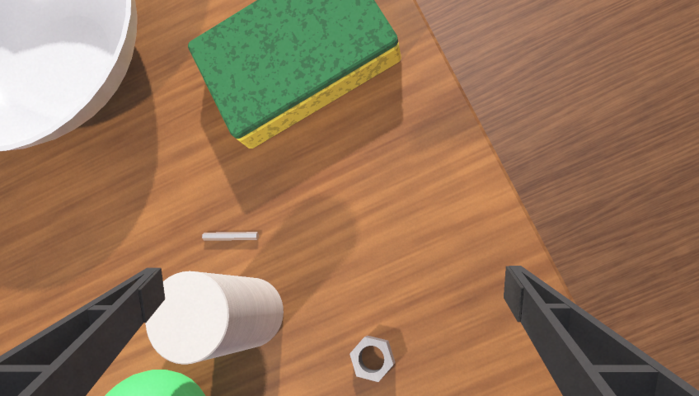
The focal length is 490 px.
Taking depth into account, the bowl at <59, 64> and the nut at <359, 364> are eleven inches apart.
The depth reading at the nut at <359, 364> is ten inches.
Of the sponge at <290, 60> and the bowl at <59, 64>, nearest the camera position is the sponge.
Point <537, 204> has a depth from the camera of forty inches.
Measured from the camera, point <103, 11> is thirteen inches away.
